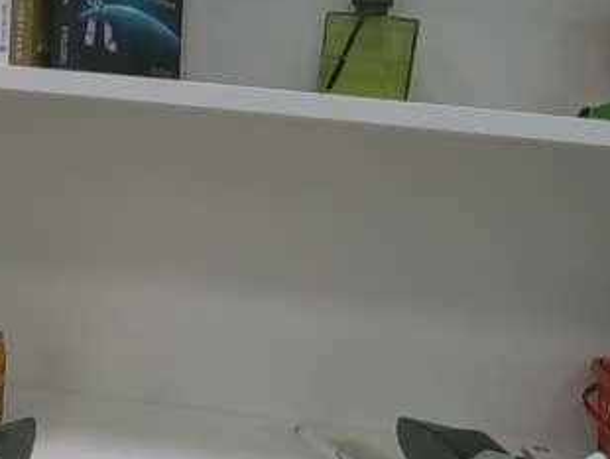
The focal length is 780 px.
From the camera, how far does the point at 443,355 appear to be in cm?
83.4

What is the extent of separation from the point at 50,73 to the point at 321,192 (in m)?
0.33

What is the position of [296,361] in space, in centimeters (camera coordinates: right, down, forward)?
(-1.1, 14.0, 82.7)

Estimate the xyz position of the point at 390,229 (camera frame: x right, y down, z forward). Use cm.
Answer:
(8.4, 0.1, 81.5)

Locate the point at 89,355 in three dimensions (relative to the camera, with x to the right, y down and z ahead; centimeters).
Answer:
(-23.3, 13.7, 81.4)

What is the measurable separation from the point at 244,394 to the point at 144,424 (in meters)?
0.12

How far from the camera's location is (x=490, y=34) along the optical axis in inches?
31.35

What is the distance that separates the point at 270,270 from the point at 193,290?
8.3cm

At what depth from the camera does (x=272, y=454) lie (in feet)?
2.44

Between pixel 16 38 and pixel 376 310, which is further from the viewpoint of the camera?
pixel 376 310

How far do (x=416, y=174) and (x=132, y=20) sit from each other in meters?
0.32

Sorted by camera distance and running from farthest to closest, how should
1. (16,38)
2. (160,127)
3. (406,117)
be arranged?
(160,127)
(16,38)
(406,117)

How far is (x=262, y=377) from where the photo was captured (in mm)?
827

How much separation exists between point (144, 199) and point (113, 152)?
5.9 centimetres

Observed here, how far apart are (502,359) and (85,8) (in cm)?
53.9

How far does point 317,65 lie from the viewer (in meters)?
0.79

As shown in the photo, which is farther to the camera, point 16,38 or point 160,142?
point 160,142

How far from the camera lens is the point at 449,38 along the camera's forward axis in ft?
2.61

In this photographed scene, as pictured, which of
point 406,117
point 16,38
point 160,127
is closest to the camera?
point 406,117

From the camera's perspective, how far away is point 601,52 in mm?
803

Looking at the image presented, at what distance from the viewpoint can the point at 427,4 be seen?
2.591 ft

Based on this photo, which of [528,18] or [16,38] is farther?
[528,18]

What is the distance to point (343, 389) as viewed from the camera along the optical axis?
83.3cm
